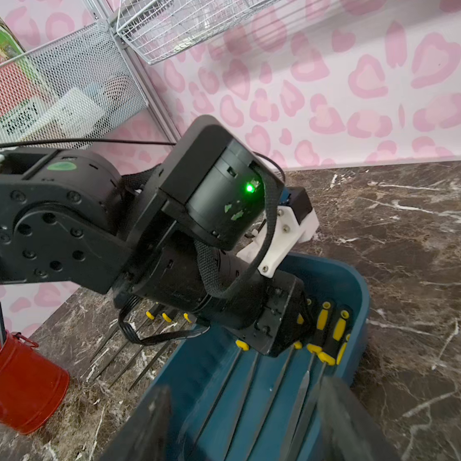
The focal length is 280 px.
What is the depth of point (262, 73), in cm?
55.2
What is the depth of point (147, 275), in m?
0.182
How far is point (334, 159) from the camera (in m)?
0.576
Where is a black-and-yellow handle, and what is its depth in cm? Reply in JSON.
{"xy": [329, 354], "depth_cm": 28.0}
